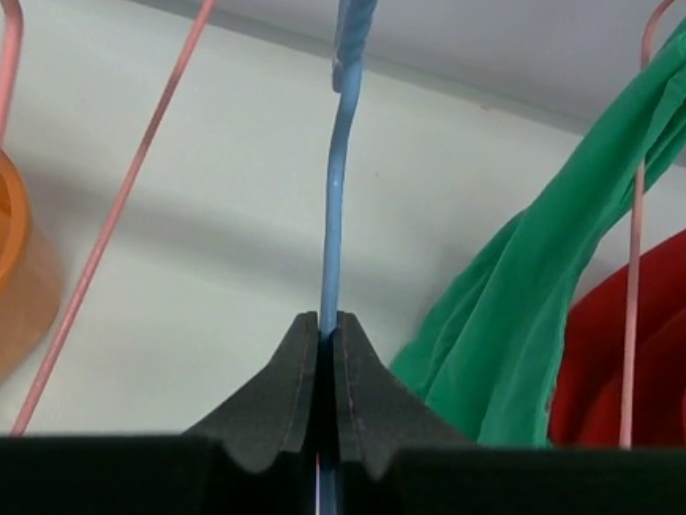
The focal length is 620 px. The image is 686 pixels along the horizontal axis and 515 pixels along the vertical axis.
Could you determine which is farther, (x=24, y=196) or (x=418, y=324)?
(x=418, y=324)

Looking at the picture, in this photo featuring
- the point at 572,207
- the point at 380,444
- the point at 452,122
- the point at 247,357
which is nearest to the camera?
the point at 380,444

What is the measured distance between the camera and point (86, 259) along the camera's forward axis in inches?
21.23

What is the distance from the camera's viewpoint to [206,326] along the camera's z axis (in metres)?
0.535

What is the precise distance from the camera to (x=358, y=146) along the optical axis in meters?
0.620

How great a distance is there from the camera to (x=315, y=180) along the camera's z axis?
599 mm

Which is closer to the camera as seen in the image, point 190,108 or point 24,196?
point 24,196

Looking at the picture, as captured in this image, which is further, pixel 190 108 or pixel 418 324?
pixel 190 108

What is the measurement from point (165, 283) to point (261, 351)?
105 mm

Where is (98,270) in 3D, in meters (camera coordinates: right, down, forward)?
(-0.215, 0.012, 0.537)

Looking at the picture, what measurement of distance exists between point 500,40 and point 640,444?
1.269 feet

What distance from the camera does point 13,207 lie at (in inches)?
14.68

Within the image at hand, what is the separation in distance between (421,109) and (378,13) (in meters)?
0.105

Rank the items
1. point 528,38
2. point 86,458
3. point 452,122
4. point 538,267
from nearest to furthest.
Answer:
point 86,458 < point 538,267 < point 528,38 < point 452,122

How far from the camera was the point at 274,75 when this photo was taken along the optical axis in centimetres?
63.7

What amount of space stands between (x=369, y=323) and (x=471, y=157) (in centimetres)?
20.9

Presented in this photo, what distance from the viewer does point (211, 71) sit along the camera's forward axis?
62.8 centimetres

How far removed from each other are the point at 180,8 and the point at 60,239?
0.928ft

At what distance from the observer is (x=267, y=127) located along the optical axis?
2.014ft

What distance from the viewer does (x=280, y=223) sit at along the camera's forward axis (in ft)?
1.898

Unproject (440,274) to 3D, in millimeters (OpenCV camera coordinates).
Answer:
(91, 16, 583)

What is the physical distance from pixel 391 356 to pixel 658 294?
0.723ft

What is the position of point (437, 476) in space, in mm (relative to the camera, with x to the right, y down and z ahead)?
(5, 12, 33)
